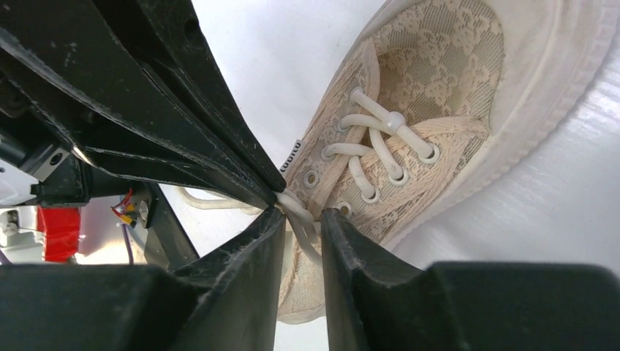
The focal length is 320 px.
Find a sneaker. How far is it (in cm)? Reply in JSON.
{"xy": [466, 72], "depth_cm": 12.6}
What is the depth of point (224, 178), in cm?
13.6
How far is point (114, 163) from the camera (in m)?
0.14
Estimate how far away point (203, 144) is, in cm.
11.2
